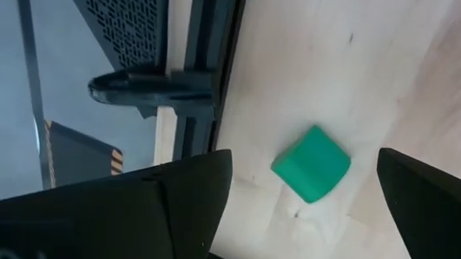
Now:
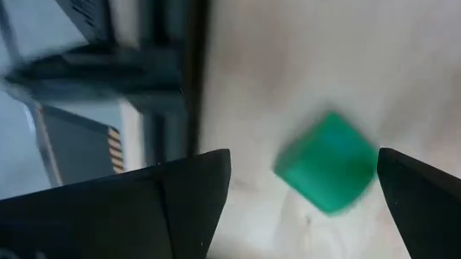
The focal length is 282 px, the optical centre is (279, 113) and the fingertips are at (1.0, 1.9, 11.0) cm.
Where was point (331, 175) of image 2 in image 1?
[313, 170]
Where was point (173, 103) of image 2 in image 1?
[204, 111]
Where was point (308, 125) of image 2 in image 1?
[298, 134]
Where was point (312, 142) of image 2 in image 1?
[300, 145]
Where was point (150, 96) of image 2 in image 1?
[188, 105]
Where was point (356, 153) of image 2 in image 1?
[331, 155]
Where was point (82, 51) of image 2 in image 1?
[140, 73]
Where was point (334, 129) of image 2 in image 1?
[316, 138]
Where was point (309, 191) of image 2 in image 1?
[297, 186]
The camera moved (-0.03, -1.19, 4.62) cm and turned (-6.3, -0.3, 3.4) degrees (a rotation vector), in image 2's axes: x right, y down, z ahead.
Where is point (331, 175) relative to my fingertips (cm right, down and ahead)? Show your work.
In image 1: (313, 170)
Lens distortion: small
Corrected for the turn = (313, 170) rotated by (6.3, 0.3, -3.4) degrees = (316, 136)
Parallax in y = 136 - 175 = -39 px
Pixels from centre = 136 - 113 = 23 px
Depth = (focal length × move down - pixels from centre × move ahead) / parallax = (282 × (-1.19) - 23 × 4.62) / (-39) = (-335.58 - 106.26) / (-39) = -441.84 / (-39) = 11.3 cm
Right of the camera = (x - centre x) × depth / focal length = (331 - 279) × 11.3 / 282 = 2.1 cm
Down from the camera = (y - centre y) × depth / focal length = (175 - 113) × 11.3 / 282 = 2.5 cm
Offset = (right, down, depth) - fingertips = (2.1, 2.5, 11.3) - (1.0, 1.9, 11.0) = (1.1, 0.6, 0.3) cm
Between the fingers? yes
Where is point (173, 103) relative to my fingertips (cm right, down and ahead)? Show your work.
In image 1: (204, 111)
Lens distortion: small
Corrected for the turn = (204, 111) rotated by (6.3, 0.3, -3.4) degrees = (204, 84)
Parallax in x = 204 - 173 = 31 px
Pixels from centre = 204 - 279 = -75 px
Depth = (focal length × move right - pixels from centre × move ahead) / parallax = (282 × (-0.03) - (-75) × 4.62) / 31 = (-8.46 - (-346.5)) / 31 = 338.04 / 31 = 10.9 cm
Right of the camera = (x - centre x) × depth / focal length = (173 - 279) × 10.9 / 282 = -4.1 cm
Down from the camera = (y - centre y) × depth / focal length = (103 - 113) × 10.9 / 282 = -0.4 cm
Offset = (right, down, depth) - fingertips = (-4.1, -0.4, 10.9) - (1.0, 1.9, 11.0) = (-5.1, -2.3, -0.1) cm
Between the fingers? no
